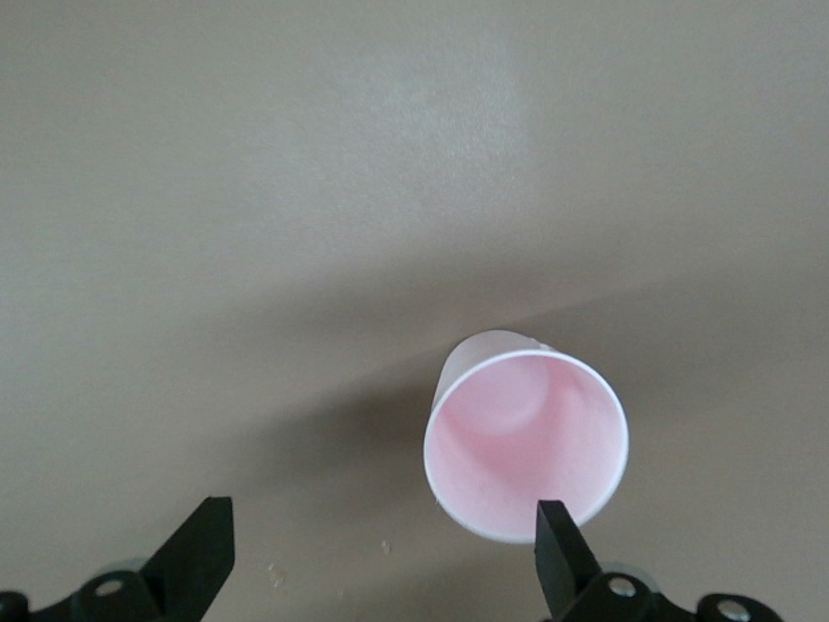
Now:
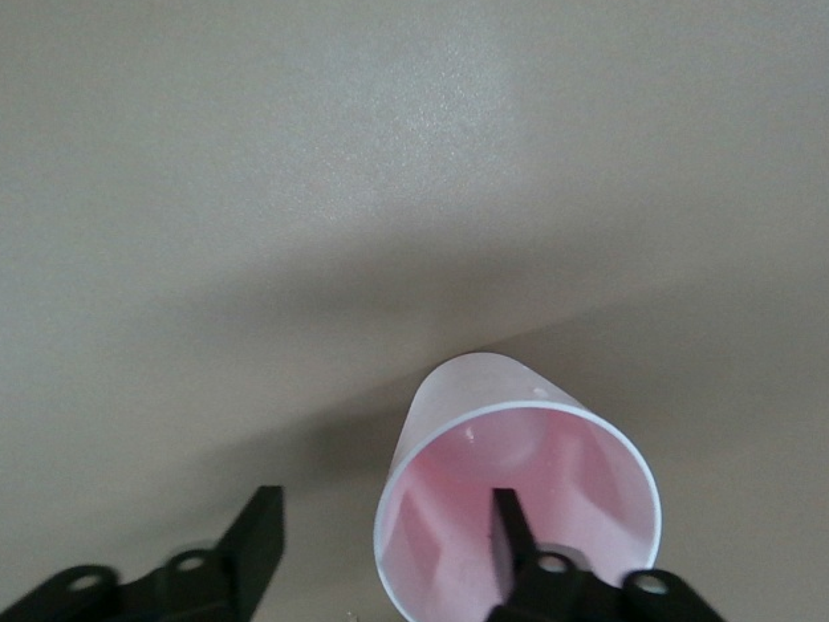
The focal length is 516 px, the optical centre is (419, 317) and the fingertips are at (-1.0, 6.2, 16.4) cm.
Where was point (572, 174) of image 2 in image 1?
[573, 193]
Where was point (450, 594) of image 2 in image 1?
[473, 501]
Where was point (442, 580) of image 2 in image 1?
[469, 492]
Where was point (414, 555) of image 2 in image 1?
[450, 474]
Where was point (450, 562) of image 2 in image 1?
[474, 482]
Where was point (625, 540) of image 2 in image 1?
[605, 461]
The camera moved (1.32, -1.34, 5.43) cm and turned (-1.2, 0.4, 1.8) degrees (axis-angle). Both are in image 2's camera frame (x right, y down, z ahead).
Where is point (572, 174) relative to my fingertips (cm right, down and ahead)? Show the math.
Same point in image 1: (573, 193)
Lens distortion: small
Corrected for the turn = (573, 193) rotated by (1.2, -0.4, -1.8) degrees = (566, 177)
Shift in x = 566 - 572 = -6 px, too small to triangulate
Estimated depth ~ 19.5 cm
Right of the camera = (x - centre x) * depth / focal length = (572 - 419) * 19.5 / 516 = 5.8 cm
Down from the camera = (y - centre y) * depth / focal length = (174 - 317) * 19.5 / 516 = -5.4 cm
Offset = (right, down, depth) - fingertips = (5.8, -5.4, 19.5) - (-1.0, 6.2, 16.4) = (6.8, -11.6, 3.1) cm
Would closing now pinch that exact spot? no
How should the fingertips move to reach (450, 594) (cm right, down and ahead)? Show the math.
Same point in image 1: (473, 501)
Lens distortion: small
Corrected for the turn = (473, 501) rotated by (1.2, -0.4, -1.8) degrees = (475, 487)
Shift in y = 487 - 594 = -107 px
Pixels from centre = 487 - 317 = 170 px
Depth = (focal length * move down - pixels from centre * move ahead) / shift = (516 * (-1.34) - 170 * 5.43) / (-107) = (-691.44 - 923.1) / (-107) = -1614.54 / (-107) = 15.1 cm
Right of the camera = (x - centre x) * depth / focal length = (450 - 419) * 15.1 / 516 = 0.9 cm
Down from the camera = (y - centre y) * depth / focal length = (594 - 317) * 15.1 / 516 = 8.1 cm
Offset = (right, down, depth) - fingertips = (0.9, 8.1, 15.1) - (-1.0, 6.2, 16.4) = (1.9, 1.9, -1.3) cm
Would closing now pinch that exact spot? no
